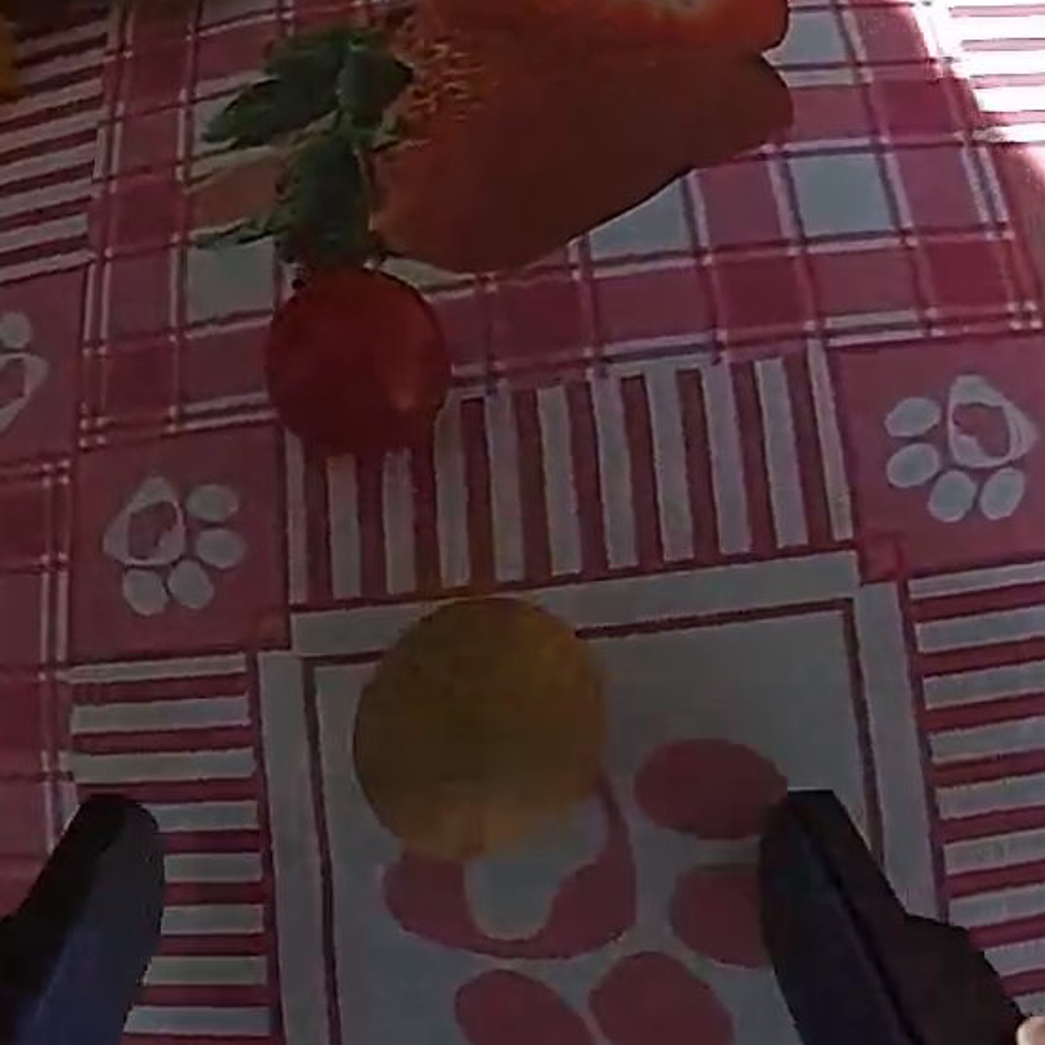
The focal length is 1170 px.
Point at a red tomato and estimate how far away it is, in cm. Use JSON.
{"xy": [353, 353], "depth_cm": 12.8}
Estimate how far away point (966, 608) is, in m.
0.12
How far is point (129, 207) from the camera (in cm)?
15.7
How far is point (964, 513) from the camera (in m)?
0.13
